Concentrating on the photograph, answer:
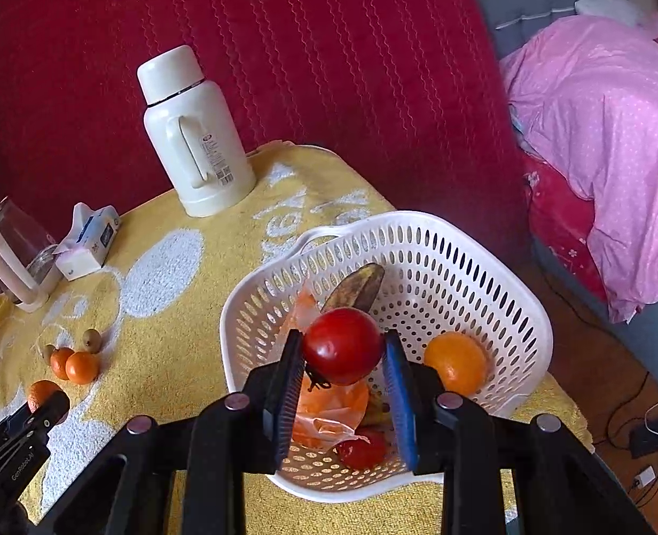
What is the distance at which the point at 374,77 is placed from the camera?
2.579 feet

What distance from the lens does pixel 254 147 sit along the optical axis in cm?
81.1

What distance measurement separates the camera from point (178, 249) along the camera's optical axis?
399 mm

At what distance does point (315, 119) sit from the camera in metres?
0.811

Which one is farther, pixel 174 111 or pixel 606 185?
pixel 606 185

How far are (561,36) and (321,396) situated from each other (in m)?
1.462

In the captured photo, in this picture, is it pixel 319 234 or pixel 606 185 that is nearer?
pixel 319 234

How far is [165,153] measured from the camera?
1.278 feet

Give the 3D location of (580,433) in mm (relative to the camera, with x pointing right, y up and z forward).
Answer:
(161, -110, 145)

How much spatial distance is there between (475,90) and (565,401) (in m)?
0.965

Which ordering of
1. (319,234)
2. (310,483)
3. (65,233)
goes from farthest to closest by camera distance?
(65,233) > (319,234) > (310,483)

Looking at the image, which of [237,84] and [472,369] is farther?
[237,84]

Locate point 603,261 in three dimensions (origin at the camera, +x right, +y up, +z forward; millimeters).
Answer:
(786, 11, 698)

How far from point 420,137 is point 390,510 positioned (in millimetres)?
909

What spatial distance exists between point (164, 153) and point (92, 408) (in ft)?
1.088

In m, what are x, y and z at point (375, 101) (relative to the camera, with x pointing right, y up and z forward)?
(0.124, 0.454, 0.811)

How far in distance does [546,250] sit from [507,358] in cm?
105.4

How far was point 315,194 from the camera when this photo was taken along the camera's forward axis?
0.411 metres

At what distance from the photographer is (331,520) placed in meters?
0.151

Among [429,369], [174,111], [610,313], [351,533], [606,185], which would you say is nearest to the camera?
[429,369]

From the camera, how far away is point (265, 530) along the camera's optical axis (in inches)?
6.03

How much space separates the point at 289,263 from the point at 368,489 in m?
0.157

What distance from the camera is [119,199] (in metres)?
0.784
